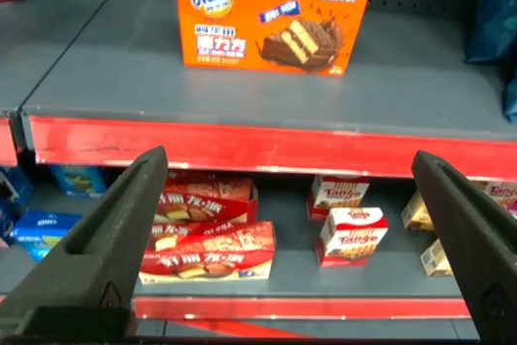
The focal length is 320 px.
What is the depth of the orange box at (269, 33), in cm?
32.2
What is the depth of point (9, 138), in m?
0.28
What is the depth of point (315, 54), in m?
0.34
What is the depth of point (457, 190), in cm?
9.9
